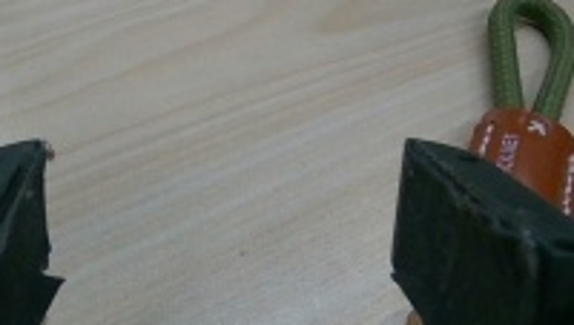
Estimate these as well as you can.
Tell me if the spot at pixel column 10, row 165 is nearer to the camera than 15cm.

Yes.

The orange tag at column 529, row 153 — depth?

15.9cm.

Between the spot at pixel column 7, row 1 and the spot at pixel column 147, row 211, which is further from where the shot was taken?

The spot at pixel column 7, row 1.

